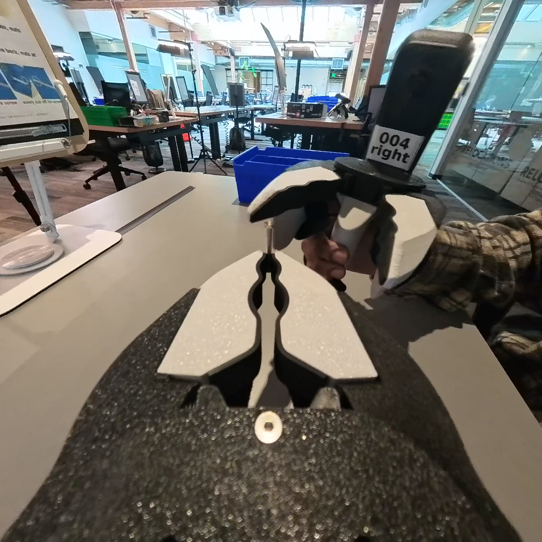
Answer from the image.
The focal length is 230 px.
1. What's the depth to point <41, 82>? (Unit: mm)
It's 319 millimetres away.
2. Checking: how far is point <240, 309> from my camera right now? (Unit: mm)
It's about 85 millimetres away.
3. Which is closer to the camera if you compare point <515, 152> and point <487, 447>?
Point <487, 447> is nearer.
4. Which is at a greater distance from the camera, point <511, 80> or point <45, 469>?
Point <511, 80> is deeper.
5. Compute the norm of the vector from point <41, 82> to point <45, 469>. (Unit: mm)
It comes to 464 millimetres.
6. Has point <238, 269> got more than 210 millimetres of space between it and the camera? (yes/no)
no
